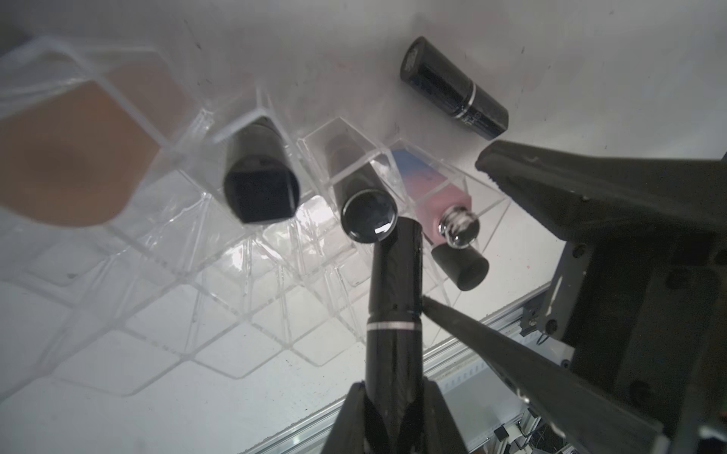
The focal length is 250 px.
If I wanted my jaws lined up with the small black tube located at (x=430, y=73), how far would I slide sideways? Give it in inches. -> 0.9 to the right
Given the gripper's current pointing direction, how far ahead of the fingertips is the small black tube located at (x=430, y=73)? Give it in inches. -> 3.9
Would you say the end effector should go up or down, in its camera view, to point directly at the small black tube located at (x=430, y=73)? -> up
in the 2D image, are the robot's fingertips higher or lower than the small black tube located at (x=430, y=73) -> lower
